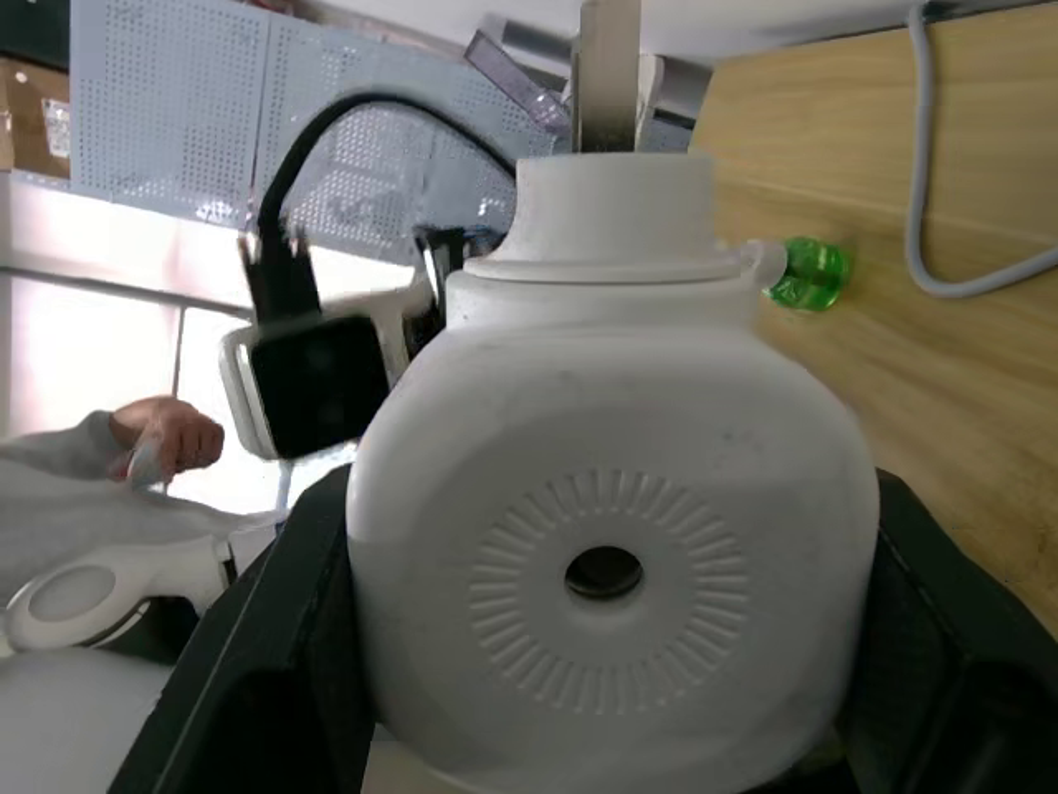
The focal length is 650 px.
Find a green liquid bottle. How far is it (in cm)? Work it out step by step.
Position in the image: (814, 280)
Endpoints: (797, 308), (823, 244)
Apparent span = √((823 − 797)² + (308 − 244)²) = 69 px
Actual span ≈ 4.3 cm
Distance = focal length × actual span ÷ apparent span = 650 × 4.3 ÷ 69 = 40.5 cm
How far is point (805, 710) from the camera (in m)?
0.07
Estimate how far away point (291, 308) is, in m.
0.21
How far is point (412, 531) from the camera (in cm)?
6.6
